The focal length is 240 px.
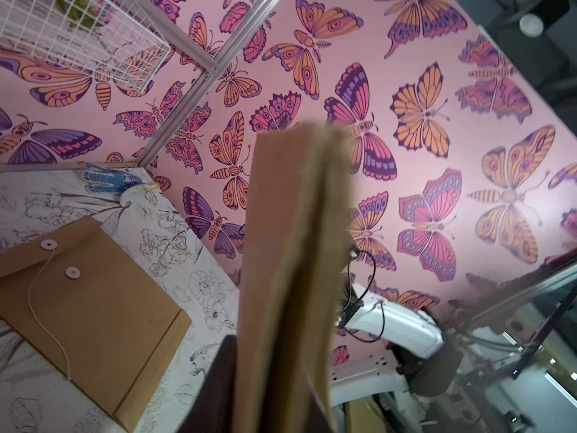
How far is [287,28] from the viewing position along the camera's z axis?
0.697 metres

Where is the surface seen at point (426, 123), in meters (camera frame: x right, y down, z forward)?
(0.364, -0.235, 0.701)

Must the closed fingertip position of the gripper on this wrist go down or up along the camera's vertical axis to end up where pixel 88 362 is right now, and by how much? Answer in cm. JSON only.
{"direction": "down", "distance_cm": 17.4}

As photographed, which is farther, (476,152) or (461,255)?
(461,255)

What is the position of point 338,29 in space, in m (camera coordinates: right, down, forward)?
(0.131, -0.482, 0.682)

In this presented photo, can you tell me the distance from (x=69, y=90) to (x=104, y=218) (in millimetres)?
266

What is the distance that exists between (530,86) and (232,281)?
927 millimetres

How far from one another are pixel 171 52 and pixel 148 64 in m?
0.068

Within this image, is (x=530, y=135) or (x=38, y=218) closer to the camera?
(x=38, y=218)

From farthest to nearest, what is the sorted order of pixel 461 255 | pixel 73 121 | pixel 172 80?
pixel 461 255
pixel 172 80
pixel 73 121

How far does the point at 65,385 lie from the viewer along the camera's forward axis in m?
0.322

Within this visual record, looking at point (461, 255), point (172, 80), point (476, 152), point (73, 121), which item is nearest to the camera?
point (73, 121)

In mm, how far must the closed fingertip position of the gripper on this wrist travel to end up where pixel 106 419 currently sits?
435

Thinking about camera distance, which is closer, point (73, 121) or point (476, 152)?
point (73, 121)

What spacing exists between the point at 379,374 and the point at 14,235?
72.6 cm

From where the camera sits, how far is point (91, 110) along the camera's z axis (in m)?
0.510

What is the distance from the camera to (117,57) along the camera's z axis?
470 millimetres

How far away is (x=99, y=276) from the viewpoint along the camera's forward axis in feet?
1.481

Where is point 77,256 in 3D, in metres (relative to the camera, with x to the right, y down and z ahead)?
(-0.422, 0.074, 0.436)

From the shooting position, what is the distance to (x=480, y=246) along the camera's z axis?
0.741 m

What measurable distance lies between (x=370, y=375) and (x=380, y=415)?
754 millimetres

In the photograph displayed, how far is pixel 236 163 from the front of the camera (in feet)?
2.586

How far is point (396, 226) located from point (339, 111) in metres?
0.359

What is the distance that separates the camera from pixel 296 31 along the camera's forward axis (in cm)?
69.5

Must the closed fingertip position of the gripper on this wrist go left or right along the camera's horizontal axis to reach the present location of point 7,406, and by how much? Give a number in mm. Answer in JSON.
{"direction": "left", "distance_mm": 342}

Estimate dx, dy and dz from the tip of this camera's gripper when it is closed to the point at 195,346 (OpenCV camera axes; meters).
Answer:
(-0.207, 0.235, 0.454)

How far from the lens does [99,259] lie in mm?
471
